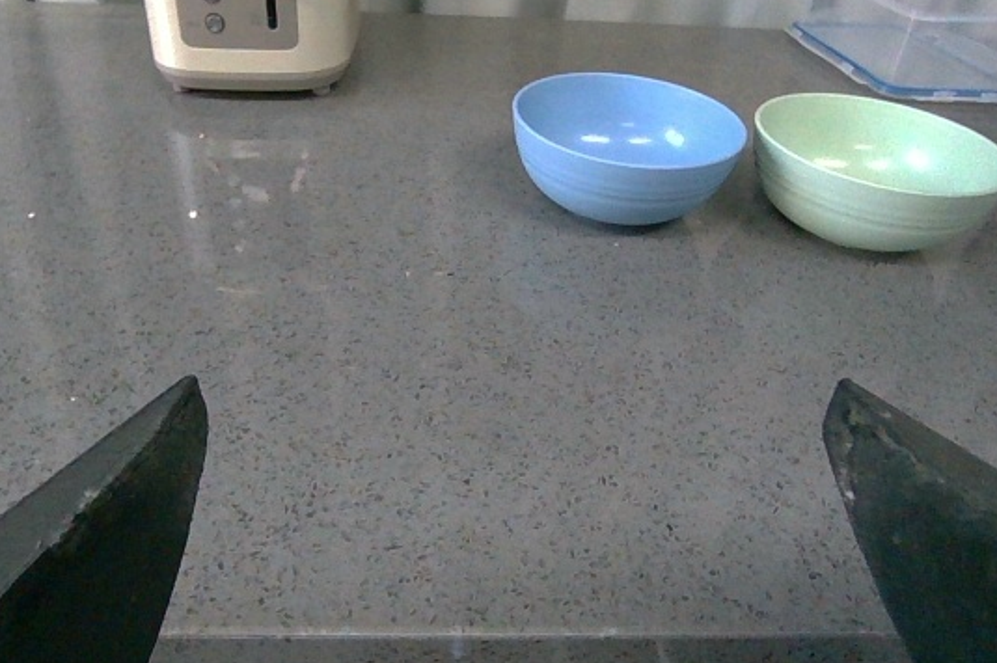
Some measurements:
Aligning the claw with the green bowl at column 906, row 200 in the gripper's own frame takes 23 cm to the right and 9 cm down.
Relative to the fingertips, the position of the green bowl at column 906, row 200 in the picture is higher.
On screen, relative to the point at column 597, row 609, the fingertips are higher.
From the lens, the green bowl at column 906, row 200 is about 37 cm away.
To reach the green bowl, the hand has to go right.
